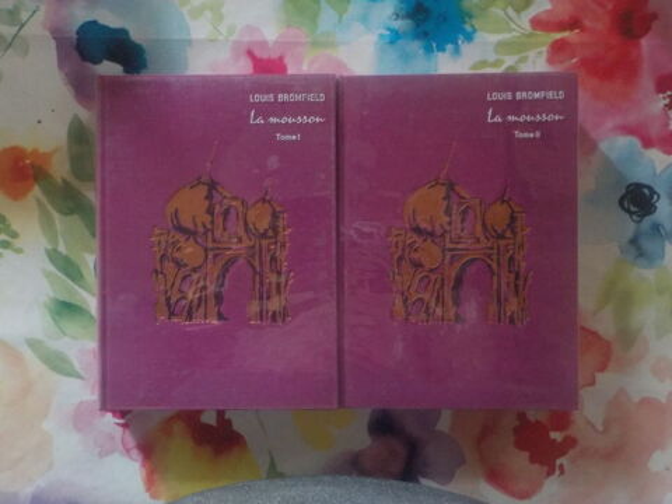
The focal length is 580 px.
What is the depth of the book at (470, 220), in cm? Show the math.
Edge pixels: (456, 74), (456, 408)
Real span ≈ 21.1 cm
Span in pixels = 408 - 74 = 334 px
Depth = focal length · real span / span in pixels = 580 · 21.1 / 334 = 36.6 cm
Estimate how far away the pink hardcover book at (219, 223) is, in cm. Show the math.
Edge pixels: (217, 75), (217, 408)
Real span ≈ 21.0 cm
Span in pixels = 408 - 75 = 333 px
Depth = focal length · real span / span in pixels = 580 · 21.0 / 333 = 36.6 cm
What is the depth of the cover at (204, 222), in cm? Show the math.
Edge pixels: (216, 75), (216, 409)
Real span ≈ 21.1 cm
Span in pixels = 409 - 75 = 334 px
Depth = focal length · real span / span in pixels = 580 · 21.1 / 334 = 36.6 cm
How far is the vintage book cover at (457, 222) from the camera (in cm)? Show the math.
Edge pixels: (457, 75), (457, 408)
Real span ≈ 21.1 cm
Span in pixels = 408 - 75 = 333 px
Depth = focal length · real span / span in pixels = 580 · 21.1 / 333 = 36.8 cm
